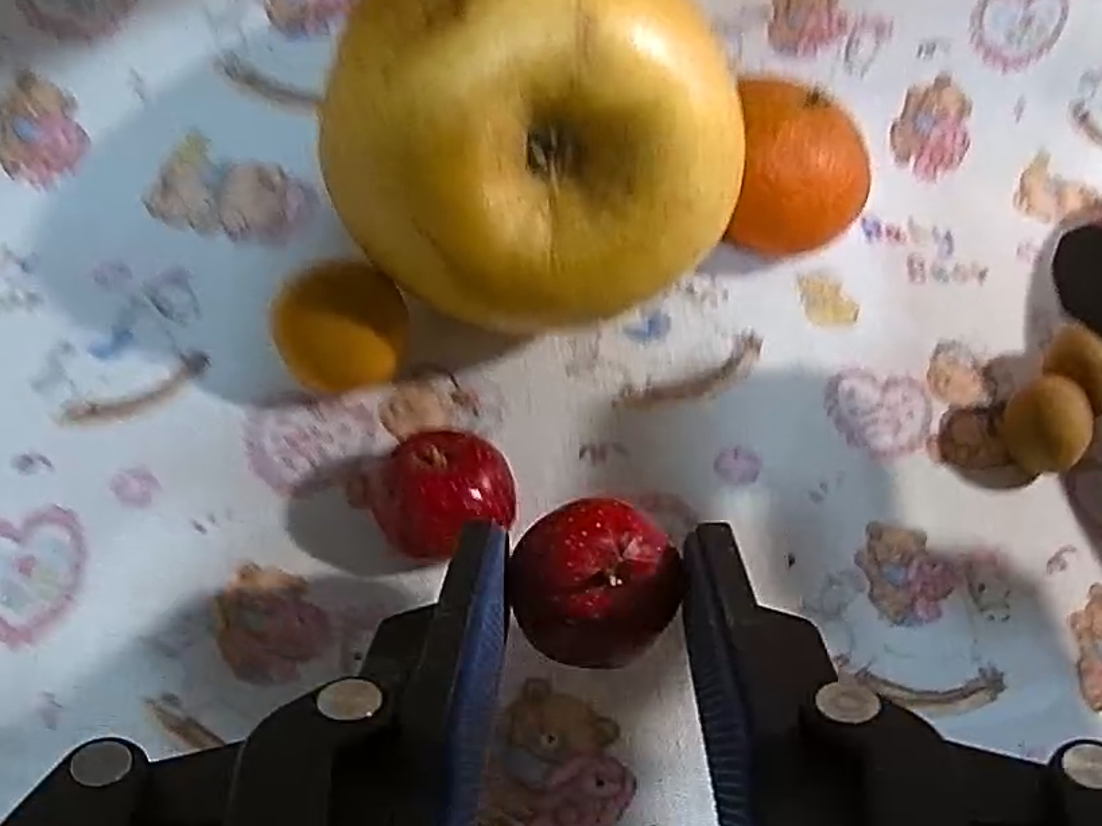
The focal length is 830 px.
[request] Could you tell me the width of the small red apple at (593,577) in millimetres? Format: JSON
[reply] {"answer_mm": 24}
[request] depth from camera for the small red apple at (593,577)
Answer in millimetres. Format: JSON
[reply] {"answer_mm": 107}
